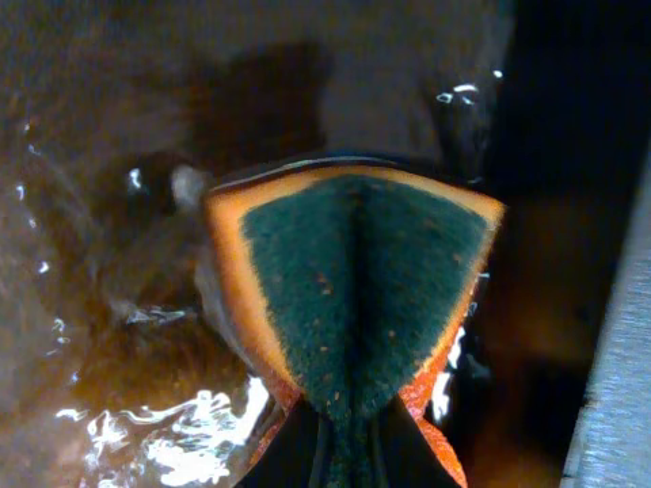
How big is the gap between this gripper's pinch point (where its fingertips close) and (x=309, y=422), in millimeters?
24

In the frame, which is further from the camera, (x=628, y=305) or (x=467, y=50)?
(x=628, y=305)

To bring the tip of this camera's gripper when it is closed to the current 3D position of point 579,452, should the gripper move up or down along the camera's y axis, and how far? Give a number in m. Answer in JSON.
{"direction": "down", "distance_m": 0.027}

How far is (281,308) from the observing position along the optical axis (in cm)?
7.8

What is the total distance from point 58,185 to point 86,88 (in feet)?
0.06

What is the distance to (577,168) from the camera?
0.328 ft

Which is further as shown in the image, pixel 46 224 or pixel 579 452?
pixel 579 452

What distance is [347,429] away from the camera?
7.3 centimetres

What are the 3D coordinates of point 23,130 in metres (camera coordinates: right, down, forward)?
(-0.055, -0.021, 0.083)

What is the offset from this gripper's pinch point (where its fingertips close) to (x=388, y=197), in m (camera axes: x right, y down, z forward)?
(0.009, -0.043, -0.009)

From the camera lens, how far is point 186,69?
0.08 metres

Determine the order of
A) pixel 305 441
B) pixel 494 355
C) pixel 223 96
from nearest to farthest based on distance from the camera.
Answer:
pixel 305 441
pixel 223 96
pixel 494 355

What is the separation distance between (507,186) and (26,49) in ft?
0.33

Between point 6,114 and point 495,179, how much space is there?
0.324ft

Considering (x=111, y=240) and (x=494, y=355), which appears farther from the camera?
(x=494, y=355)

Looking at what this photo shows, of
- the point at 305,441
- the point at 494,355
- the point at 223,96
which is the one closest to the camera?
the point at 305,441

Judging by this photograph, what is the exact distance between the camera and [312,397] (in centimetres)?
7.7

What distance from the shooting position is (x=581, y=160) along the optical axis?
0.327 feet

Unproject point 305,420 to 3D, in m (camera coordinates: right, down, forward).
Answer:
(-0.003, 0.029, 0.072)

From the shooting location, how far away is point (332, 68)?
8.8 centimetres

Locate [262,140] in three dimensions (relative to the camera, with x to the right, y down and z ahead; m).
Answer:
(-0.012, -0.021, 0.088)

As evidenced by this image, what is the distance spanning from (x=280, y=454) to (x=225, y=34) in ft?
0.24

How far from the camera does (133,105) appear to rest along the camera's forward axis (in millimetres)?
85

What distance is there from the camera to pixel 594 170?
0.10m

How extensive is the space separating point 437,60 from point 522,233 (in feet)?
0.15

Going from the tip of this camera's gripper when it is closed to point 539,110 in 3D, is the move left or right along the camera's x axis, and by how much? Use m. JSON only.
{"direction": "right", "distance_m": 0.044}
